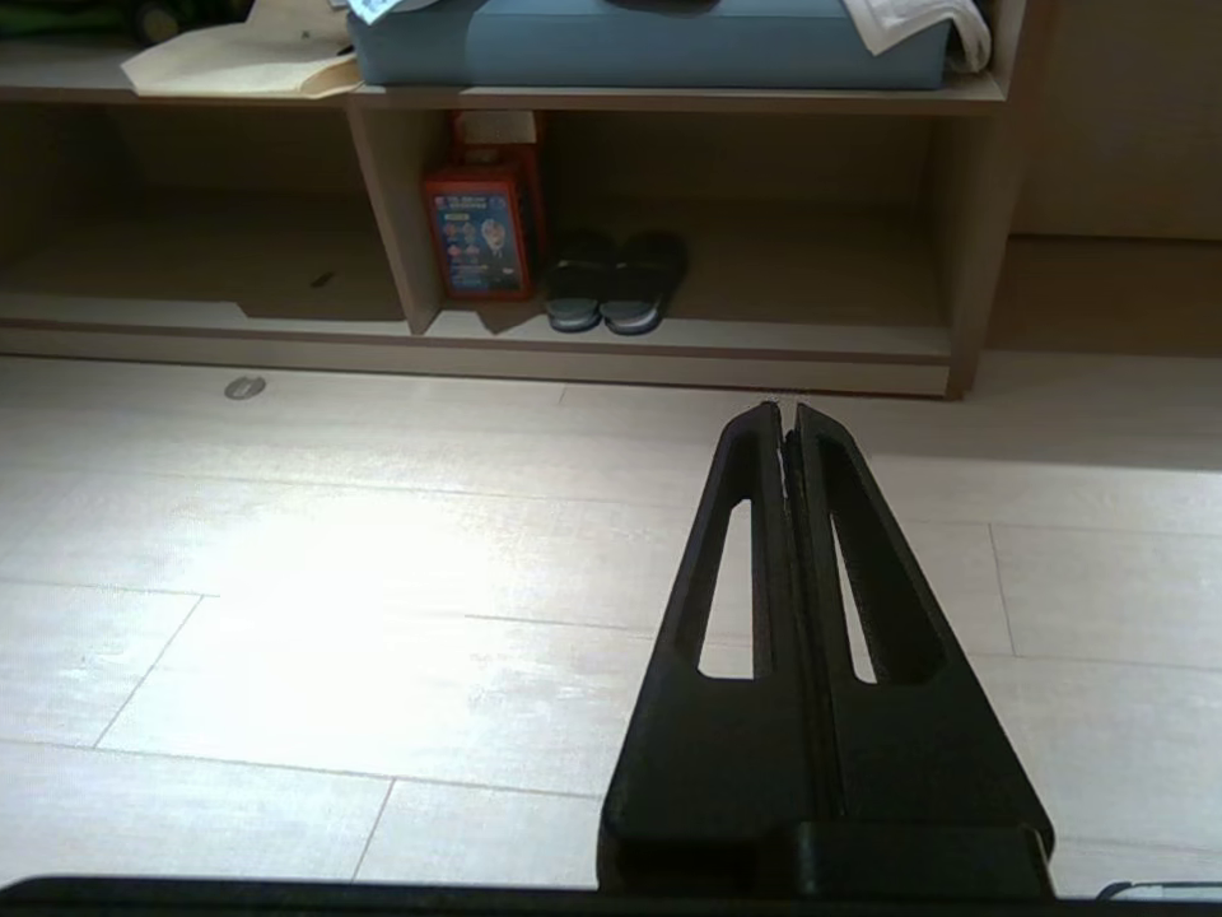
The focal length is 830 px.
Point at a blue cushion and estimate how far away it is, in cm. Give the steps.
Position in the image: (462, 42)
Opposite edges: (355, 44), (945, 44)
Apparent span = 945 − 355 = 590 px
Physical span ≈ 69.6 cm
Depth = focal length × physical span ÷ apparent span = 830 × 69.6 ÷ 590 = 97.9 cm
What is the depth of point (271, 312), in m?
1.314
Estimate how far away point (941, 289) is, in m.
1.280
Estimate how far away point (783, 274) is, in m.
1.358
